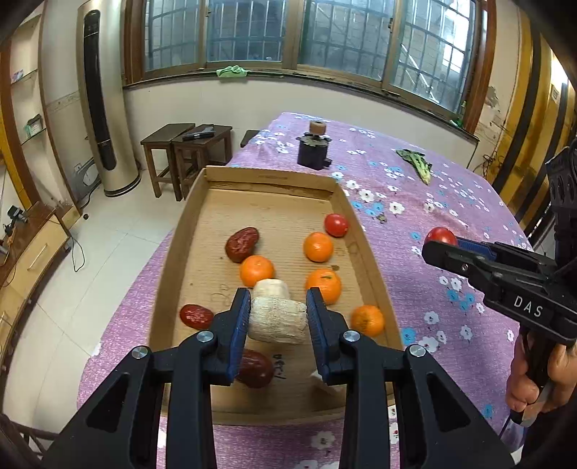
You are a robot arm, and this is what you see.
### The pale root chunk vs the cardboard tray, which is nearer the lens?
pale root chunk

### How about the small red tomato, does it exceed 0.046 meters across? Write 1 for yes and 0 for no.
0

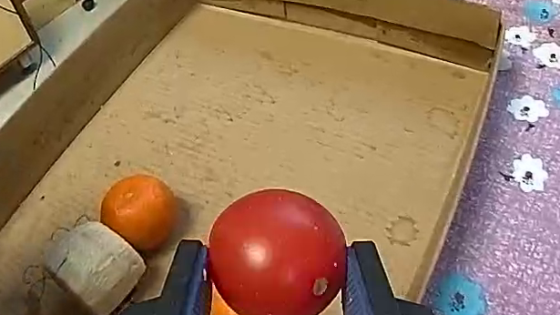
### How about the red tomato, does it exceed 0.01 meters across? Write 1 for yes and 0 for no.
1

